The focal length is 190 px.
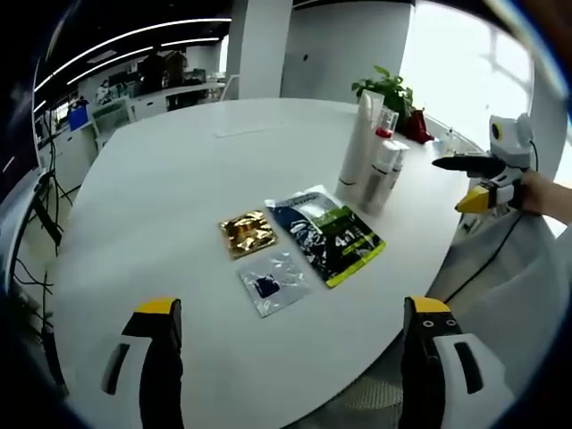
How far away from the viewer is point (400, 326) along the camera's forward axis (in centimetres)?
16.5

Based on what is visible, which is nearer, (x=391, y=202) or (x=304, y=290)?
(x=304, y=290)

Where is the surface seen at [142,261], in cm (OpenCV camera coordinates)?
(-19.3, 6.1, 18.6)

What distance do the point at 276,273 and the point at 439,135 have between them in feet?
8.16

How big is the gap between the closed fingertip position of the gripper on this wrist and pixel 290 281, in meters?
0.08

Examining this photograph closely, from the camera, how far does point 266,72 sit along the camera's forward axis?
7.557 ft

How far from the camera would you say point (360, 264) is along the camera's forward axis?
0.748 ft

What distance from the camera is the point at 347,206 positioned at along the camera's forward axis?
308 millimetres

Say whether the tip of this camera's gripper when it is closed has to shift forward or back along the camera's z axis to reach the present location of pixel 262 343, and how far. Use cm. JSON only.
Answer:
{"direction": "forward", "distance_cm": 2.4}

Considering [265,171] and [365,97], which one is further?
[265,171]

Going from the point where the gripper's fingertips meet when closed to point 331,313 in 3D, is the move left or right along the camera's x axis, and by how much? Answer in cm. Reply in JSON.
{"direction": "right", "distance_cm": 4.6}

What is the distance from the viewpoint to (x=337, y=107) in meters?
1.08

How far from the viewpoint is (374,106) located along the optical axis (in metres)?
0.22

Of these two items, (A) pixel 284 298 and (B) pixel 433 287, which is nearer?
(A) pixel 284 298

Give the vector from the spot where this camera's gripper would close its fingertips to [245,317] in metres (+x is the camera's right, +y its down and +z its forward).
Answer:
(-0.042, 0.053, 0.042)

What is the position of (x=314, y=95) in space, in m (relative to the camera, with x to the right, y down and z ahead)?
(0.413, -2.057, 2.794)

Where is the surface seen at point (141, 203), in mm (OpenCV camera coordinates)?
(-264, -20, 260)

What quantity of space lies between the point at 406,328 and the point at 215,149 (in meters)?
0.48

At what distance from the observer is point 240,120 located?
24.51 inches

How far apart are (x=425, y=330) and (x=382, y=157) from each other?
240mm

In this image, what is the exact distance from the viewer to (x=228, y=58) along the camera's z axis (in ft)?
7.00

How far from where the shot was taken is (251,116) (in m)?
0.67

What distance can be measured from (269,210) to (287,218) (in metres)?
0.03

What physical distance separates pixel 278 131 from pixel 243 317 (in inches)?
20.72

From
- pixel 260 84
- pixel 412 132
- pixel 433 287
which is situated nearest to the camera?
pixel 433 287

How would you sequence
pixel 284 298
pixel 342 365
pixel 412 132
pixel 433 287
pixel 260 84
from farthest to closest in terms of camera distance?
1. pixel 260 84
2. pixel 412 132
3. pixel 433 287
4. pixel 284 298
5. pixel 342 365

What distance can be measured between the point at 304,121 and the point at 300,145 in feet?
0.90
